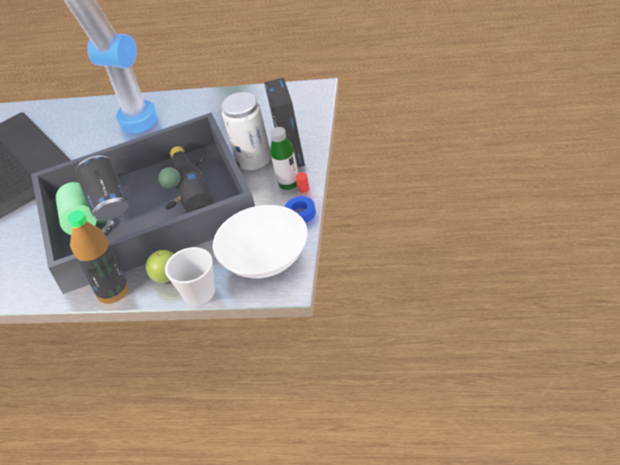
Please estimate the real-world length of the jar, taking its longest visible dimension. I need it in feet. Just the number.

0.5

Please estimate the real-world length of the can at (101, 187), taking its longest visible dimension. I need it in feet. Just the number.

0.4

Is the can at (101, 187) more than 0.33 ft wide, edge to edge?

Nope

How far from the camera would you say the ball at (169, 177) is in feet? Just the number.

5.3

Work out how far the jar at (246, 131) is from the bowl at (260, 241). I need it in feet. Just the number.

0.8

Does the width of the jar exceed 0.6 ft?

Nope

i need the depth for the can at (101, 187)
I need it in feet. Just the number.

5.1

